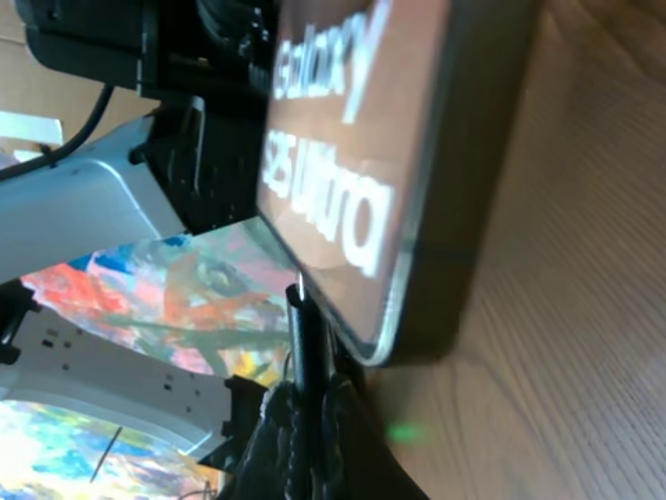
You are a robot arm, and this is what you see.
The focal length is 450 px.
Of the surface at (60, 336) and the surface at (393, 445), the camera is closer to the surface at (60, 336).
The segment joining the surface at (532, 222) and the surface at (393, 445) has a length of 249mm.
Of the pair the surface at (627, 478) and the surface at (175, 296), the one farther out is the surface at (175, 296).
